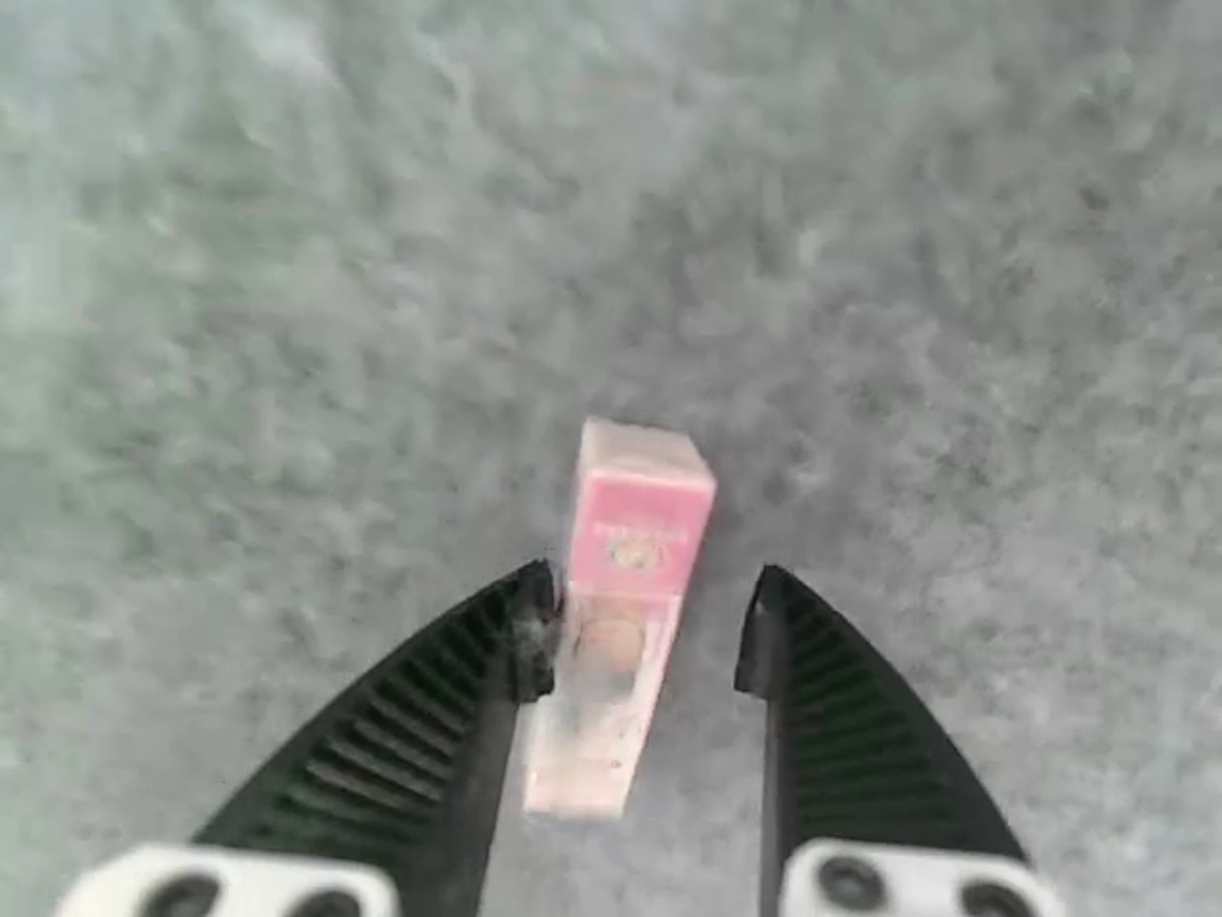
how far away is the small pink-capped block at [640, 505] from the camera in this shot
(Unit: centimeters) About 10.2 centimeters.
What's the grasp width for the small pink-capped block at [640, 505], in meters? About 0.015 meters.
